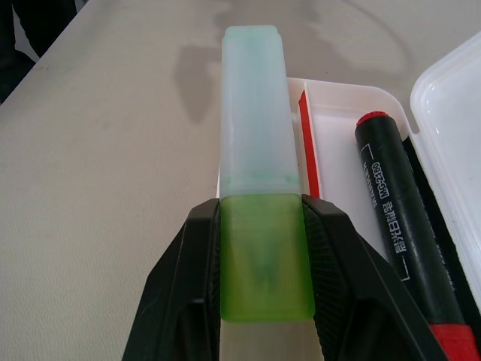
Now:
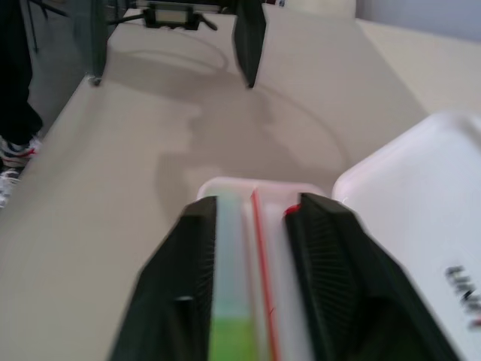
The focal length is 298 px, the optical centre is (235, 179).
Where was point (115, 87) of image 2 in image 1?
out of view
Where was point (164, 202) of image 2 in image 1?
[187, 102]
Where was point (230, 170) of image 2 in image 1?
hidden
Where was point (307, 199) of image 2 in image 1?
on the gripper
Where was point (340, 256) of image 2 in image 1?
on the gripper
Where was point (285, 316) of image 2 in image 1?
hidden
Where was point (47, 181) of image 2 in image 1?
[55, 75]
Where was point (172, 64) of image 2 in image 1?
out of view
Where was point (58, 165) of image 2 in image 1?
[69, 60]
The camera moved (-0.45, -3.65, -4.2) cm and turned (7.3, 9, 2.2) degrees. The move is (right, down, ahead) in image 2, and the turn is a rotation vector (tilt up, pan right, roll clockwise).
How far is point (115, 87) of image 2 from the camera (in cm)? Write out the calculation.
In image 1: out of view, so can't triangulate
Depth by eye ≈ 28.4 cm
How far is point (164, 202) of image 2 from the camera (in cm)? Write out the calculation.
In image 1: (187, 102)
Lens distortion: small
Without the rotation = (187, 102) rotated by (-7.3, -9, -2.2) degrees = (137, 142)
Disparity in y = 142 - 202 = -60 px
Pixels from centre = 142 - 179 = -37 px
Depth = (focal length × move down - pixels from centre × move ahead) / disparity = (298 × (-3.65) - (-37) × (-4.2)) / (-60) = (-1087.7 - 155.4) / (-60) = -1243.1 / (-60) = 20.7 cm
